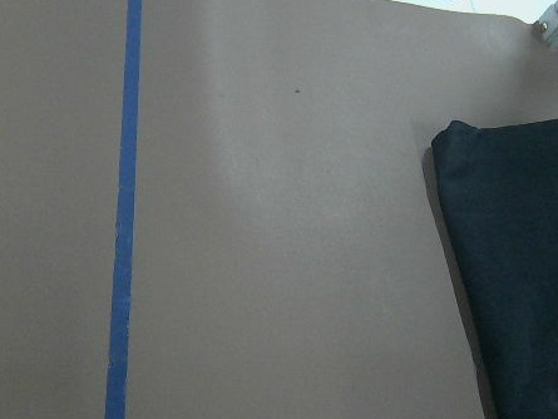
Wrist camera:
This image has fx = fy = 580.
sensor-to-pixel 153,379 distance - 30.8 cm.
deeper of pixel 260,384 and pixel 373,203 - Pixel 373,203.
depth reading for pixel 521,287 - 39.7 cm.
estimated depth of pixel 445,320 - 37.7 cm.
